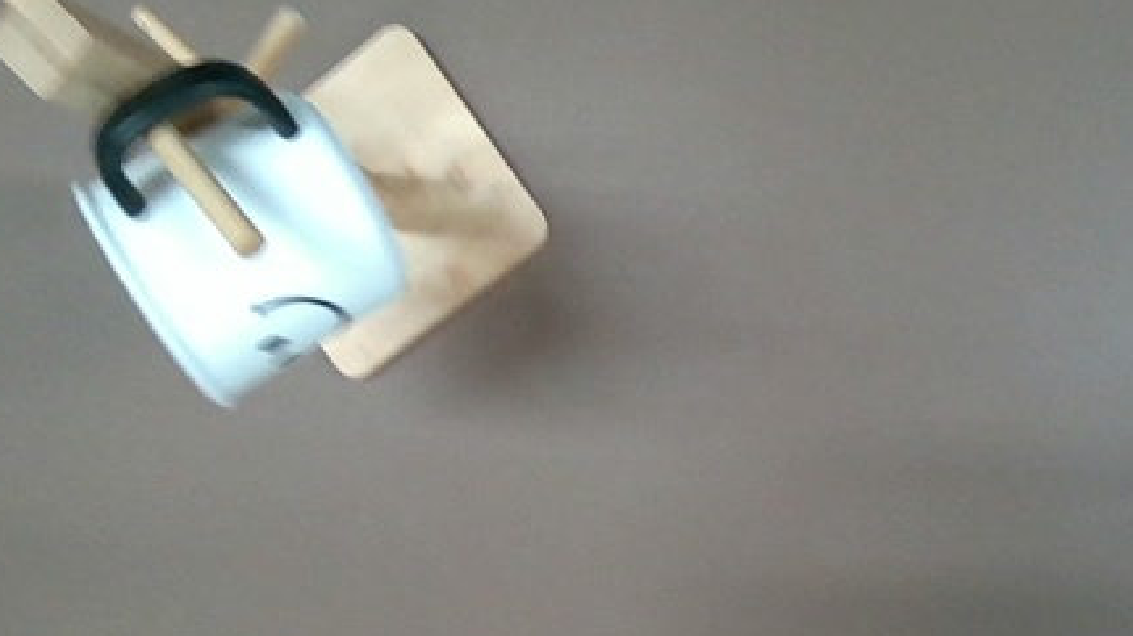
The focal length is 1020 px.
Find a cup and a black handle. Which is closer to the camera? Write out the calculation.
Cup: pixel (235, 314), depth ≈ 35.4 cm
Black handle: pixel (164, 98), depth ≈ 31.9 cm
Comparison: 31.9 < 35.4
Closer to the camera: black handle
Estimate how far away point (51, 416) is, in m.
0.668
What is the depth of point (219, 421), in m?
0.658
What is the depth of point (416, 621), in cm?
65.6
